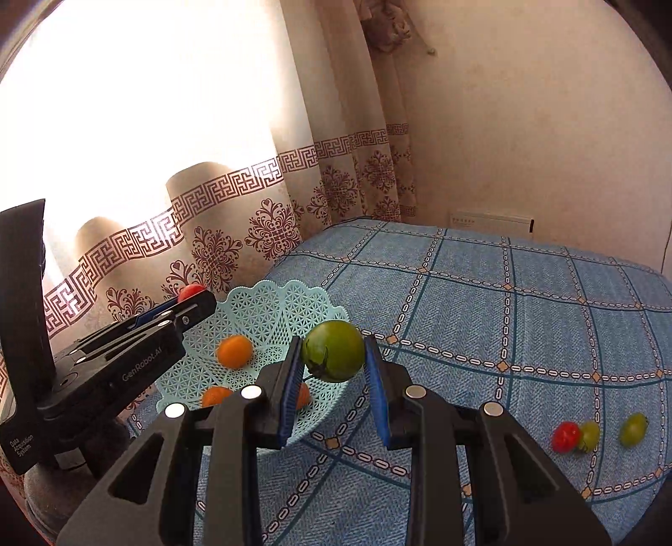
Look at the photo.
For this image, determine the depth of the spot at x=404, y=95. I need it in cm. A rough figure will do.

90 cm

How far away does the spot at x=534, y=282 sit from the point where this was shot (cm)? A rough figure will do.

29 cm

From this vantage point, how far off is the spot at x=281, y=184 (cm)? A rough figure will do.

46 cm

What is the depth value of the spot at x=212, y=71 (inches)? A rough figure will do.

13 in

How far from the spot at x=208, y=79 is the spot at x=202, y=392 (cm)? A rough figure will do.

51 cm

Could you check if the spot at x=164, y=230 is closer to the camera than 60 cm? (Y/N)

Y

